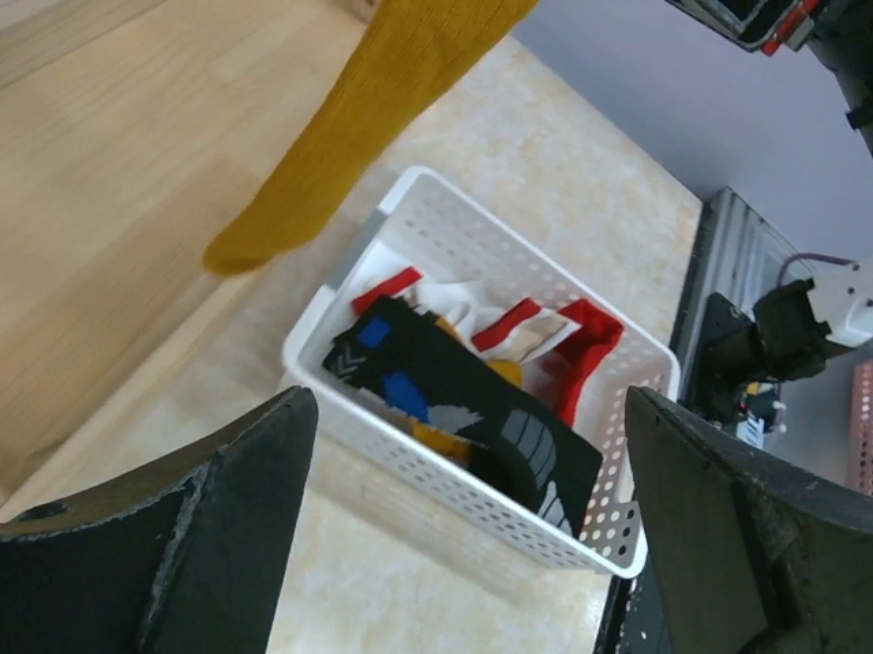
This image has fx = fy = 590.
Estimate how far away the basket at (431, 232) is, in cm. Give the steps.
Physical span: about 21.5 cm
Edges: (432, 496), (582, 285)
Apparent span = sqrt((582 - 432)^2 + (496 - 285)^2) = 259 px
Distance from the camera = focal length * physical span / apparent span = 590 * 21.5 / 259 = 49.0 cm
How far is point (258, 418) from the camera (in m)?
0.118
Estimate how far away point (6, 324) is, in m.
0.356
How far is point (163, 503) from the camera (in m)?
0.078
